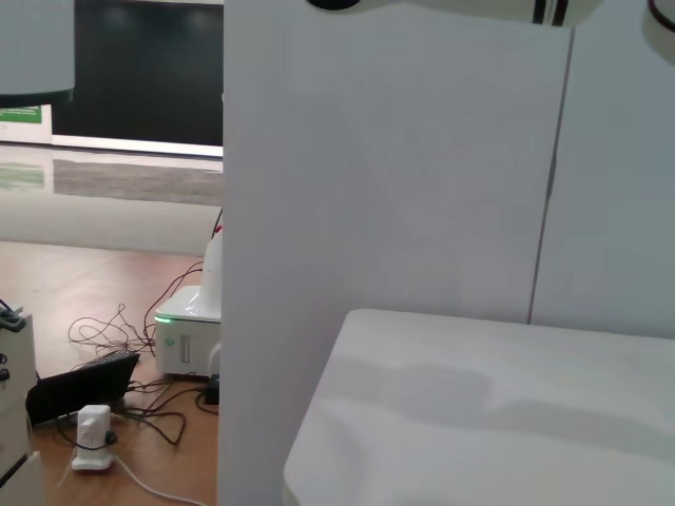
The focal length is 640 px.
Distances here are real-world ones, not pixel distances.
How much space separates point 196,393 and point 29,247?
2036 millimetres

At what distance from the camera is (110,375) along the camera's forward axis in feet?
6.75

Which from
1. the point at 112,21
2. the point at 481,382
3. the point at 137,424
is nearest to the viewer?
the point at 481,382

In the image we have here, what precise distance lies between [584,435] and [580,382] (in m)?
0.11

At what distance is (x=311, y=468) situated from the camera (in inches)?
17.11

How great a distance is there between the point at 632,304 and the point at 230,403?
526 mm

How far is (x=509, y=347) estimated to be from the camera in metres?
0.69

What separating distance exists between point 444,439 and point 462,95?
0.41m

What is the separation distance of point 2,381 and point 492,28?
0.98 metres

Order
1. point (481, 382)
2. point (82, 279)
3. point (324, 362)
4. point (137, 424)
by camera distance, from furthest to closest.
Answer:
point (82, 279), point (137, 424), point (324, 362), point (481, 382)

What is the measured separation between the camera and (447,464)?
457 mm

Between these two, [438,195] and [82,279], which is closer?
[438,195]

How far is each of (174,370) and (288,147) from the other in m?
1.83

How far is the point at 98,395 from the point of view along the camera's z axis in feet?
6.69

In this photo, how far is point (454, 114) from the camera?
734 millimetres

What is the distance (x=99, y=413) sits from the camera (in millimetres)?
1694

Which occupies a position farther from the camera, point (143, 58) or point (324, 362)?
point (143, 58)

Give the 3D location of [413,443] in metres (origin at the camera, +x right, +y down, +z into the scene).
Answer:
(0.052, 0.142, 0.481)

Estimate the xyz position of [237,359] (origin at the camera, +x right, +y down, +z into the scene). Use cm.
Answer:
(-14.1, 13.9, 84.4)

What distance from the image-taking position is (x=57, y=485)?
1670mm

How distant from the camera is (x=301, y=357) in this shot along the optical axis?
831mm

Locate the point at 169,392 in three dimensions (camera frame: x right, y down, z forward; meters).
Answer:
(-0.620, 0.489, 2.270)

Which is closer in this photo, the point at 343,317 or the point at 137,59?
the point at 343,317
